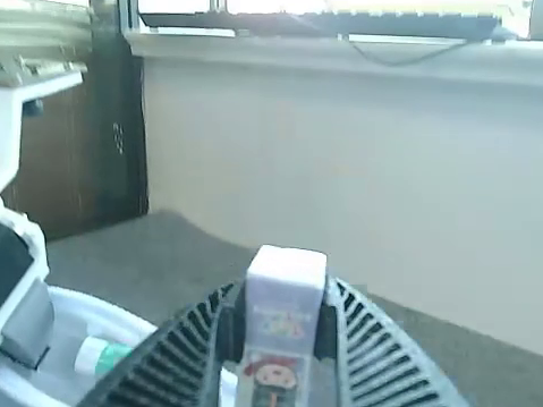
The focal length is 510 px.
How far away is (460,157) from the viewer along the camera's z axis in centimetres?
47.7

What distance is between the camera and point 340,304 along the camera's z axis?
0.119 meters

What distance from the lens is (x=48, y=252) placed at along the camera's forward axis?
2.252ft

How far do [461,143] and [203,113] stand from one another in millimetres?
360

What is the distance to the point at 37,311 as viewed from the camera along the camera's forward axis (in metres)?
0.224

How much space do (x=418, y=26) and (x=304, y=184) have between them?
23.1 cm

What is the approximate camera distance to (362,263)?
1.900 feet

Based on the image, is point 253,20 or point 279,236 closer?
point 253,20

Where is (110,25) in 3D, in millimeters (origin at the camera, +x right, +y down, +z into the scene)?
(-228, -254, 745)

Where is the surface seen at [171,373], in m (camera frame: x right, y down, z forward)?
(-0.018, 0.031, 0.097)

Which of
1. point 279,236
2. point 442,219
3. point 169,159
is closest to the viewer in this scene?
point 442,219

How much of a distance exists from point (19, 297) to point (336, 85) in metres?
0.412

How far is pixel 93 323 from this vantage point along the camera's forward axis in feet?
0.819

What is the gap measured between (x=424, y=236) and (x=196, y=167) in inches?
13.78

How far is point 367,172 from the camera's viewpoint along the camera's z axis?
1.800 ft

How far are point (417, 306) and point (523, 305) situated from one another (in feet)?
0.358

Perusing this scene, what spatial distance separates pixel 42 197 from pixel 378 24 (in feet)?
1.699

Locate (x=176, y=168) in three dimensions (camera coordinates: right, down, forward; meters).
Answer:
(-0.140, -0.052, 0.764)

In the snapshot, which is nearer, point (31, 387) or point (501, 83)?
point (31, 387)

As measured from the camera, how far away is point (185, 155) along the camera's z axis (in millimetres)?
746

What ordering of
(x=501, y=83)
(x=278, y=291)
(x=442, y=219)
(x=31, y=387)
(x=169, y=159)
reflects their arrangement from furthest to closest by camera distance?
(x=169, y=159), (x=442, y=219), (x=501, y=83), (x=31, y=387), (x=278, y=291)

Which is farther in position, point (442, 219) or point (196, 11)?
point (196, 11)

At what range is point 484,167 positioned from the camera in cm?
46.4
